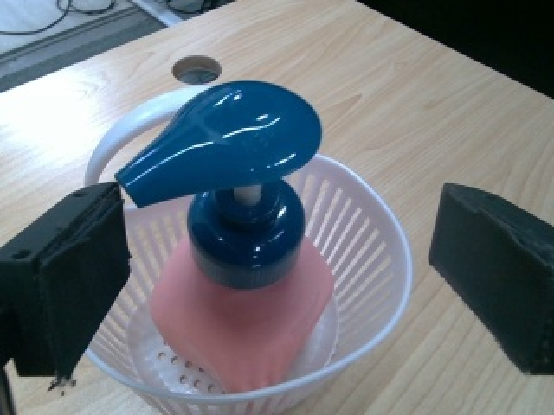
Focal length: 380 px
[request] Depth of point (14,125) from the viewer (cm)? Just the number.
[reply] 31
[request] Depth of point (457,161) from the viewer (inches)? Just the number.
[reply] 13
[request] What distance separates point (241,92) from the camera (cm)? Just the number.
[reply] 8
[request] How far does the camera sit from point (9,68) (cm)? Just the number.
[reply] 134
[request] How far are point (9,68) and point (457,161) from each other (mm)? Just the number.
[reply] 1611
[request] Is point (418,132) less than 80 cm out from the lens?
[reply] Yes.
